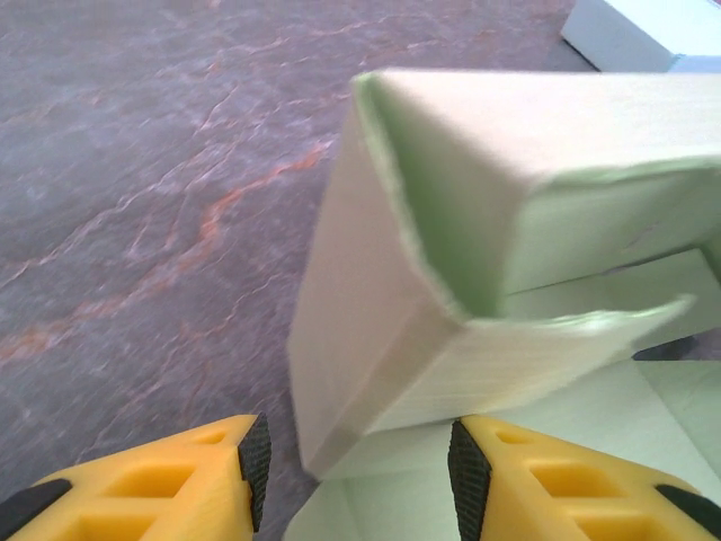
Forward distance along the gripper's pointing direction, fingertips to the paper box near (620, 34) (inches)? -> 12.7 in.
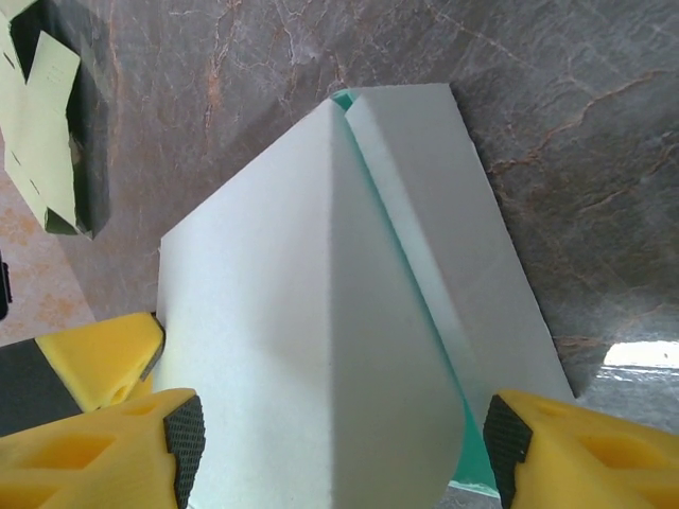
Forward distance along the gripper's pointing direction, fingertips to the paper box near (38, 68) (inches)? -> 10.6 in.
